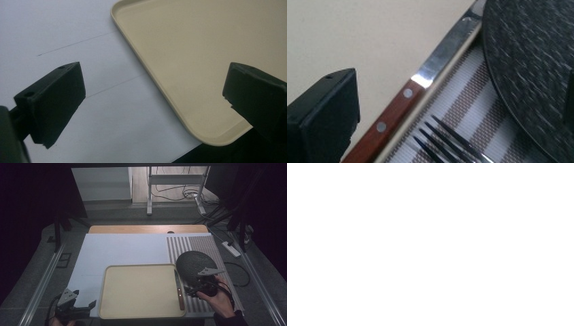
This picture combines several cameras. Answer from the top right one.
**Question:** Need to know how much deeper point (304, 57) is than the striped placemat near (453, 112).
**Answer:** Around 3.1cm

**Question:** When you look at this photo, can you tell me which of the two, point (337, 54) or point (403, 110), is positioned farther away from the camera that took it?
**Answer:** Point (337, 54)

**Question:** How much further from the camera does point (365, 126) appear to be than point (346, 133)?
**Answer:** Around 8.6cm

**Question:** Compared with the knife near (409, 95), is point (457, 7) closer to the camera? Write 1 for yes and 0 for no.
**Answer:** 0

